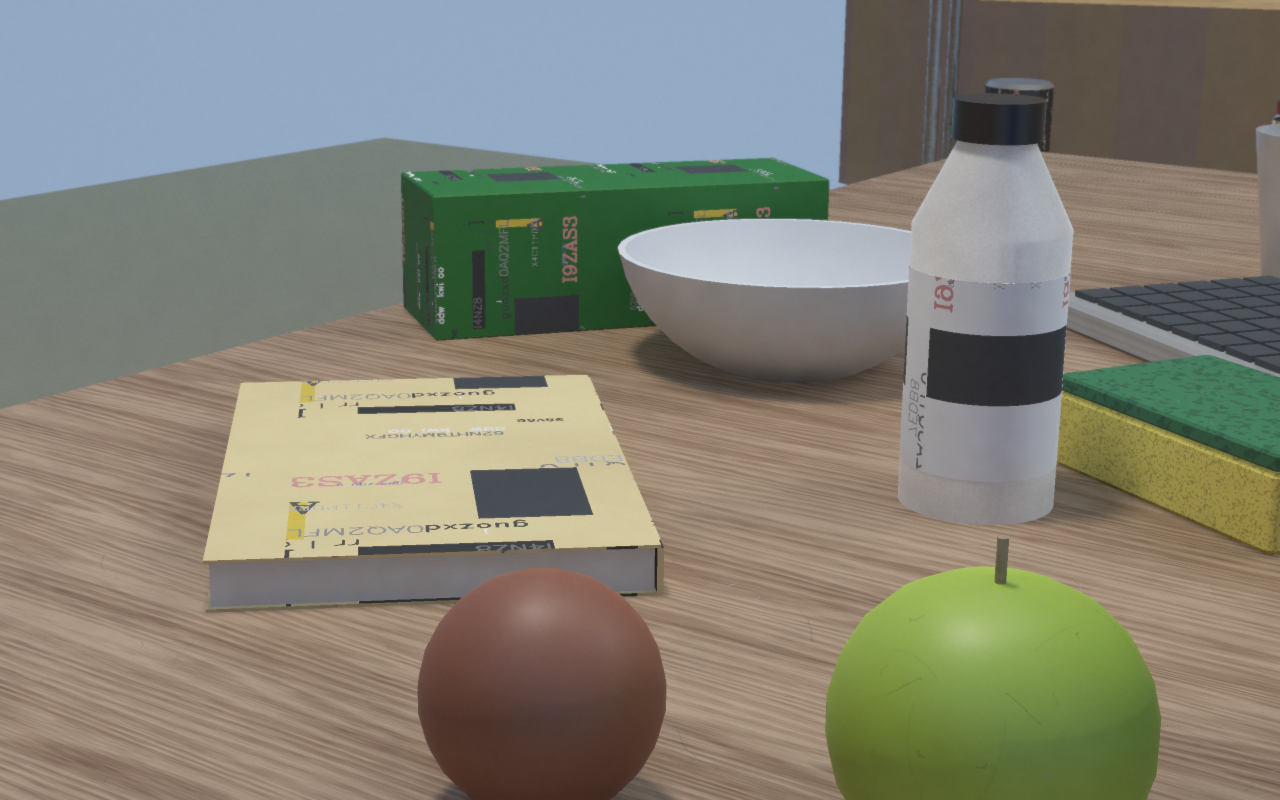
Input: I'd like to know which is nearer the camera: the ball at column 541, row 689 or the box at column 567, row 237.
Output: The ball
Input: Is the point at column 1251, row 258 nearer to the camera than the book at column 421, row 493, or the other way round?
Output: The book at column 421, row 493
Input: The bottle at column 986, row 323: more than 34 inches from the lens or not? Write 1 for yes and 0 for no.
Output: 0
Input: Estimate the extra distance from the camera to the point at column 458, row 156 compared with the point at column 1131, row 571. [inches]
Output: 231.8 inches
Input: At what distance from the camera does the point at column 929, row 290 appear? [inches]
Output: 25.3 inches
Input: Depth of the point at column 944, row 655 from the viewer? [inches]
Output: 15.7 inches
